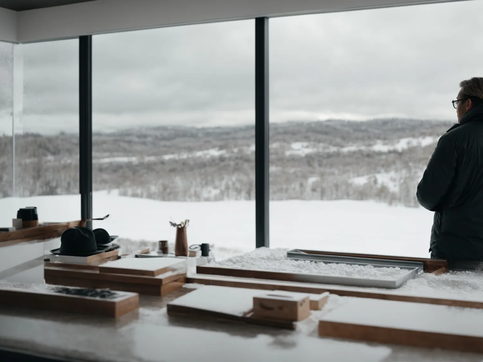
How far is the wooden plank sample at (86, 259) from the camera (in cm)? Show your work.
Opposite edges: (45, 258), (118, 253)
True size ≈ 29.2 cm
Apparent size = √((118 - 45)² + (258 - 253)²) = 73 px
Focal length ≈ 510 px
Distance from the camera = focal length · true size / apparent size = 510 · 29.2 / 73 = 204.0 cm
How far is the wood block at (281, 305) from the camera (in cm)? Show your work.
Opposite edges: (252, 306), (310, 307)
True size ≈ 15.3 cm
Apparent size = √((310 - 252)² + (307 - 306)²) = 58 px
Distance from the camera = focal length · true size / apparent size = 510 · 15.3 / 58 = 134.5 cm
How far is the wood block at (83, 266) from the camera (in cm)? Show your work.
Opposite edges: (44, 265), (114, 260)
True size ≈ 27.0 cm
Apparent size = √((114 - 44)² + (265 - 260)²) = 70 px
Distance from the camera = focal length · true size / apparent size = 510 · 27.0 / 70 = 196.7 cm
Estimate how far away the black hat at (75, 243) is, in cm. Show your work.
Opposite edges: (50, 251), (108, 247)
True size ≈ 23.5 cm
Apparent size = √((108 - 50)² + (251 - 247)²) = 58 px
Distance from the camera = focal length · true size / apparent size = 510 · 23.5 / 58 = 206.6 cm
